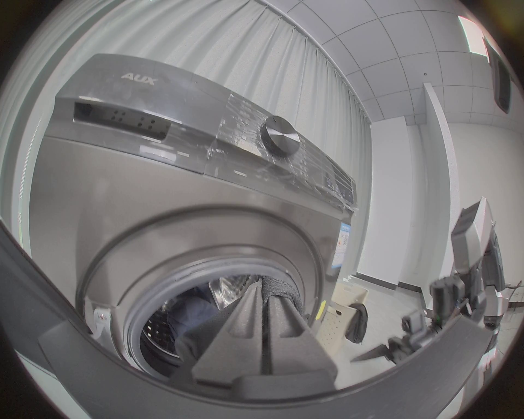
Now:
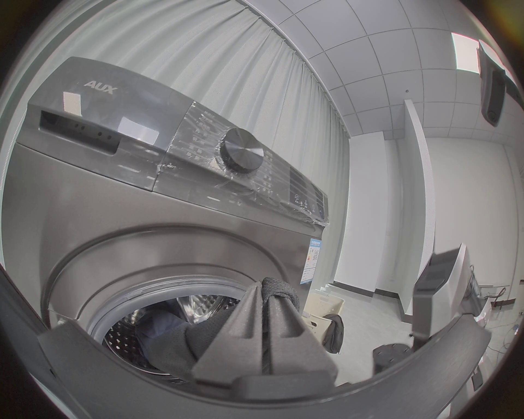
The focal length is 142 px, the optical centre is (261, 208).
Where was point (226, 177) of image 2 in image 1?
[269, 161]
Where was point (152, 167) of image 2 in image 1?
[202, 152]
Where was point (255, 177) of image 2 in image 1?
[293, 161]
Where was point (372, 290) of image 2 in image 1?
[396, 283]
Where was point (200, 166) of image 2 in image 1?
[245, 151]
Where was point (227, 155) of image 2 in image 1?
[269, 140]
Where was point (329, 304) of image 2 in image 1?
[353, 295]
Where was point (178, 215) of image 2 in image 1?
[227, 197]
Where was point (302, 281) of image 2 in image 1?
[333, 266]
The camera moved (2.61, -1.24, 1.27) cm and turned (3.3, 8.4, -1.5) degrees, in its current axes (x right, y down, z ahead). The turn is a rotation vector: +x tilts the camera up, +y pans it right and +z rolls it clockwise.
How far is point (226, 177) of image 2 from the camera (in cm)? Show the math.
In image 1: (269, 161)
Lens distortion: small
Corrected for the turn = (269, 161) rotated by (-3.3, -8.4, 1.5) degrees = (249, 170)
Shift in x = 249 - 226 = 23 px
Pixels from centre = 249 - 261 = -12 px
Depth = (focal length · move right - pixels from centre · move ahead) / shift = (142 · 2.61 - (-12) · 1.27) / 23 = (370.62 - (-15.24)) / 23 = 385.86 / 23 = 16.8 cm
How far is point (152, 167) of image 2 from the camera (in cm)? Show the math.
In image 1: (202, 152)
Lens distortion: too large to triangulate
Depth by eye ≈ 11.3 cm
